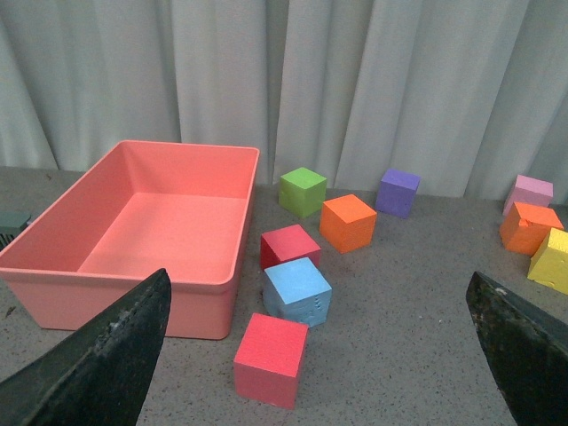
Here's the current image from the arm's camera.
<question>Checking: how far is the spot at (503, 175) from the spot at (552, 236), in cm? Digits only.</question>
<answer>21.8</answer>
<question>Need depth of the spot at (502, 105) from the camera. Measure in cm. Digits only.</question>
<answer>63.5</answer>
<question>What's the camera's distance to the spot at (445, 245), in cm? Digits only.</question>
<answer>58.7</answer>
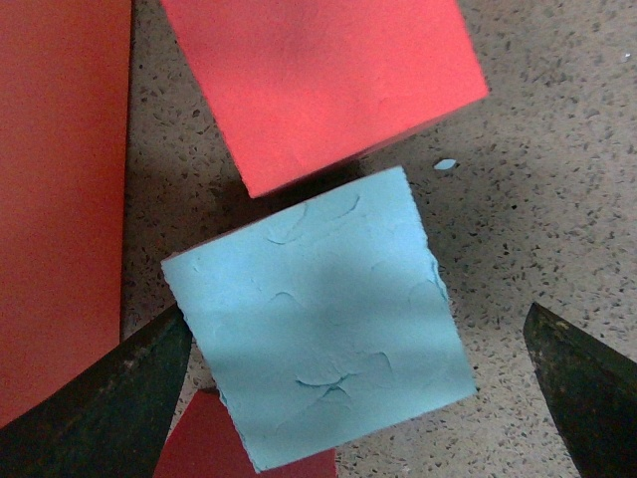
<question>Checking: how far is the spot at (27, 198) from the spot at (407, 360), in cm? Digits only.</question>
<answer>9.6</answer>
<question>Need depth of the spot at (427, 112) from the camera. Measure in cm. Digits only.</question>
<answer>8.8</answer>
<question>What's the camera's distance to the spot at (221, 26), in cm? Digits only.</question>
<answer>8.5</answer>
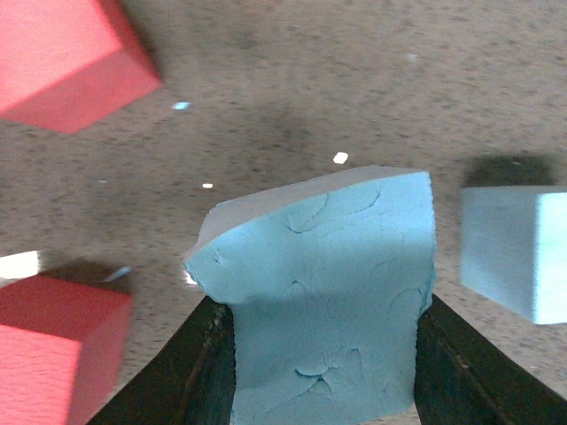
<question>Checking: how far is the spot at (97, 175) from the spot at (418, 125), in cm? Digits only.</question>
<answer>18.6</answer>
<question>Need depth of the spot at (151, 158) from the camera. Measure in cm. Digits only.</question>
<answer>19.8</answer>
<question>What's the camera's distance to the spot at (390, 238), in cm? Digits only.</question>
<answer>7.8</answer>
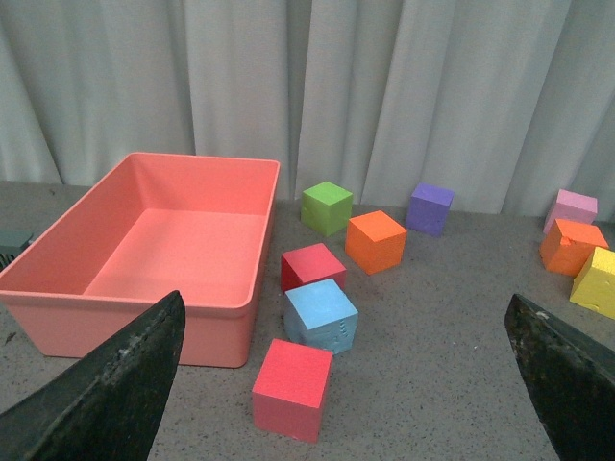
<question>Checking: how far is the spot at (23, 206) from the spot at (140, 59), in cm? Digits only.</question>
<answer>33.0</answer>
<question>Need depth of the spot at (482, 285) from the camera. Measure in cm. Digits only.</question>
<answer>54.7</answer>
<question>What's the camera's distance to the spot at (415, 277), in cm? Digits only.</question>
<answer>55.6</answer>
